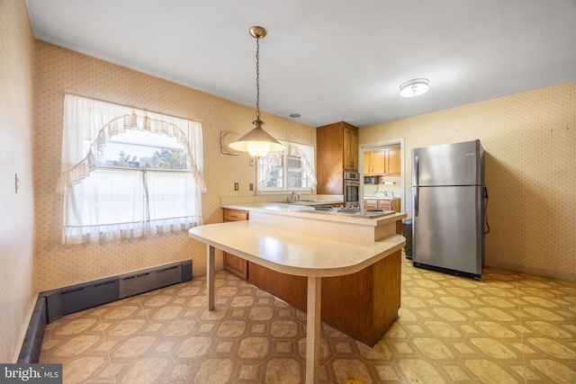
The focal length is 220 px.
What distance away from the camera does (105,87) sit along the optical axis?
2.17m

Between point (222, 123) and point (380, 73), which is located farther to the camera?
point (222, 123)

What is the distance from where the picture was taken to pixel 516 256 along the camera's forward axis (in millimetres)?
2943

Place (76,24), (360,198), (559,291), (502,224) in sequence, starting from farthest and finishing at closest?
(360,198) → (502,224) → (559,291) → (76,24)

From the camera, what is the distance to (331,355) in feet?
4.80

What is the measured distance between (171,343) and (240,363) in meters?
0.57

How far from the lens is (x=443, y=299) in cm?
219

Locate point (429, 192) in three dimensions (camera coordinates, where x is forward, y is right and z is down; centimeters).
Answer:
(296, 193, 1)

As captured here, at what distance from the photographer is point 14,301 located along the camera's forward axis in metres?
1.27

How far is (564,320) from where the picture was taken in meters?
1.81

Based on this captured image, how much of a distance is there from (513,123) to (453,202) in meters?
1.40

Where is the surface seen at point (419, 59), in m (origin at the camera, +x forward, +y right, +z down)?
(2.11, 1.28, -1.28)

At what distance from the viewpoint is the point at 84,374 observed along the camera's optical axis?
131 cm

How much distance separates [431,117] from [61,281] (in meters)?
5.10

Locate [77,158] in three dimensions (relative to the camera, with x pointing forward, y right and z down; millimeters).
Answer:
(1996, -1926, -305)

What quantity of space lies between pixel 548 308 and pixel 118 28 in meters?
4.44

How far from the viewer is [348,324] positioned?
1656 millimetres

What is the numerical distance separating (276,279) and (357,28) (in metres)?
2.36

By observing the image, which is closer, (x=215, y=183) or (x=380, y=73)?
(x=380, y=73)

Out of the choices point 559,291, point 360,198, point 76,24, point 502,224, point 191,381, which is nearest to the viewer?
point 191,381

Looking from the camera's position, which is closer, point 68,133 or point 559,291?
point 68,133

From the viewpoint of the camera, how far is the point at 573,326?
1.72 metres

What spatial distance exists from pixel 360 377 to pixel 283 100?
308cm
